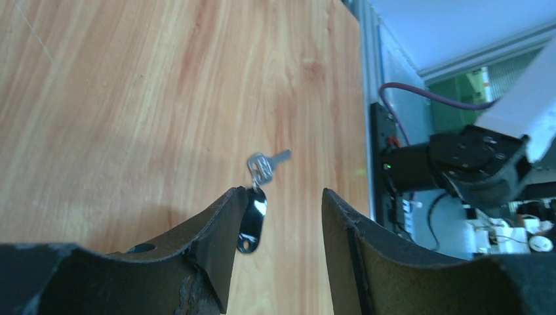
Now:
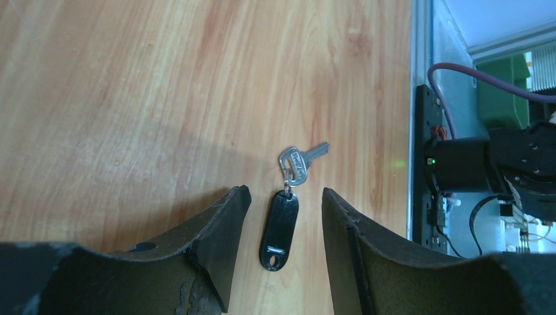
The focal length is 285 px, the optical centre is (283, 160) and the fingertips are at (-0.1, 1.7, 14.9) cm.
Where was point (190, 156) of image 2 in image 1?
[174, 159]
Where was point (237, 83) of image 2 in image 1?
[210, 103]
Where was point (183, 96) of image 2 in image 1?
[168, 113]
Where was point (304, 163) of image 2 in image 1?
[270, 166]
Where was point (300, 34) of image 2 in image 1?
[261, 64]
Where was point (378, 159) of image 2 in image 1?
[338, 165]
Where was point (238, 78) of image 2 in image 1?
[211, 99]
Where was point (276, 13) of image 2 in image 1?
[240, 49]
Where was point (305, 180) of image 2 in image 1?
[271, 180]
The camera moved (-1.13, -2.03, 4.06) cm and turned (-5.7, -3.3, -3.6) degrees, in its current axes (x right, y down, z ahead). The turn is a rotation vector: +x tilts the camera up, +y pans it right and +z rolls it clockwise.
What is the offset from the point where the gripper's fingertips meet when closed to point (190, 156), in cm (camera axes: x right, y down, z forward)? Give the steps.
Match in image 1: (174, 159)
Lens distortion: small
Corrected for the turn = (174, 159) rotated by (5.7, 3.3, 3.6) degrees = (193, 125)
Shift in y = 125 - 156 = -31 px
Pixels from centre = 125 - 160 = -35 px
Depth = (focal length · move down - pixels from centre · move ahead) / shift = (285 · (-2.03) - (-35) · 4.06) / (-31) = (-578.55 - (-142.1)) / (-31) = -436.45 / (-31) = 14.1 cm
Right of the camera = (x - centre x) · depth / focal length = (190 - 283) · 14.1 / 285 = -4.6 cm
Down from the camera = (y - centre y) · depth / focal length = (156 - 160) · 14.1 / 285 = -0.2 cm
Offset = (right, down, depth) - fingertips = (-4.6, -0.2, 14.1) - (-0.1, 1.7, 14.9) = (-4.5, -1.9, -0.8) cm
Between the fingers? maybe
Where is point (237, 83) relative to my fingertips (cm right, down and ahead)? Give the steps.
Match in image 1: (210, 103)
Lens distortion: small
Corrected for the turn = (210, 103) rotated by (5.7, 3.3, 3.6) degrees = (230, 70)
Shift in y = 70 - 83 = -13 px
Pixels from centre = 70 - 160 = -90 px
Depth = (focal length · move down - pixels from centre · move ahead) / shift = (285 · (-2.03) - (-90) · 4.06) / (-13) = (-578.55 - (-365.4)) / (-13) = -213.15 / (-13) = 16.4 cm
Right of the camera = (x - centre x) · depth / focal length = (237 - 283) · 16.4 / 285 = -2.6 cm
Down from the camera = (y - centre y) · depth / focal length = (83 - 160) · 16.4 / 285 = -4.4 cm
Offset = (right, down, depth) - fingertips = (-2.6, -4.4, 16.4) - (-0.1, 1.7, 14.9) = (-2.5, -6.1, 1.5) cm
Between the fingers? no
